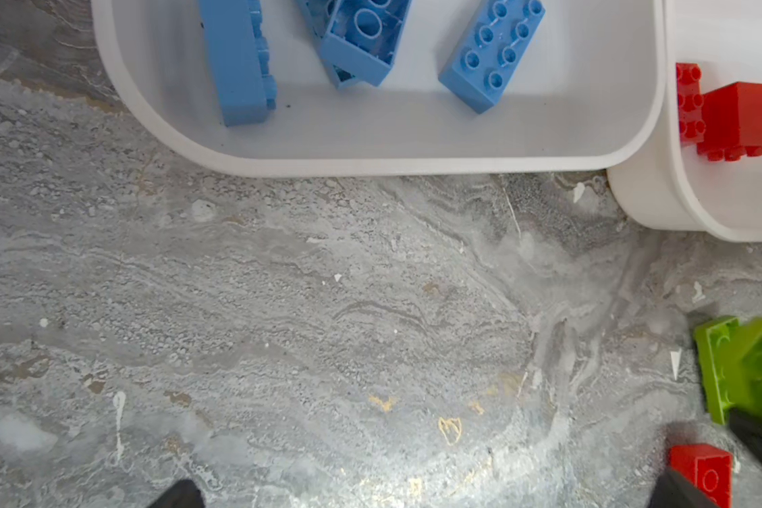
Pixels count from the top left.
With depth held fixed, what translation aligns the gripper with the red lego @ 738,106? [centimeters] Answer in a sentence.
You'd go 19.7 cm right and 2.9 cm up.
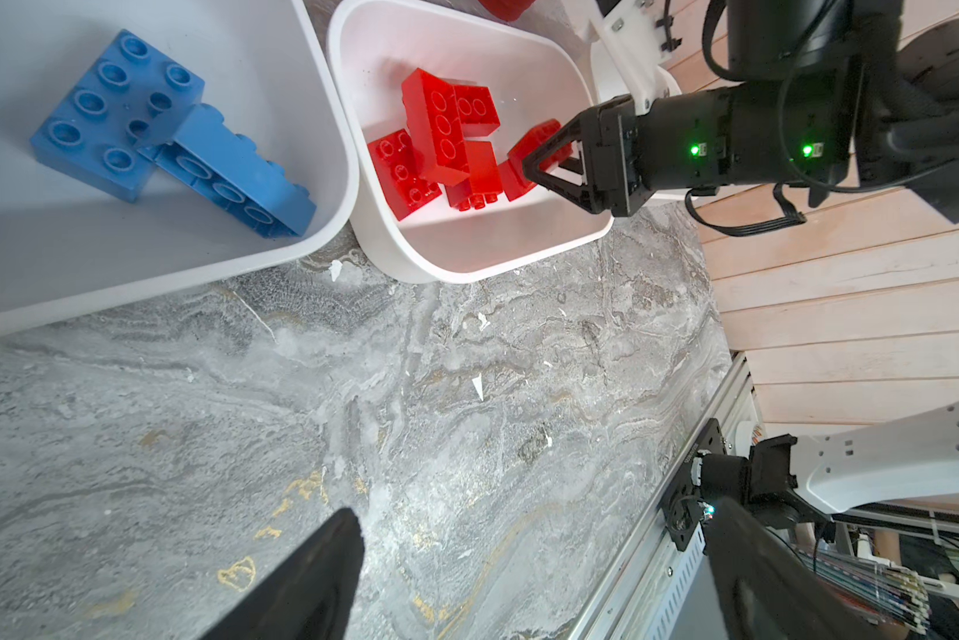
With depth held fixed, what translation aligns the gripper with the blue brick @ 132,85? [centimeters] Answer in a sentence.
You'd go 18.0 cm left and 8.9 cm up.
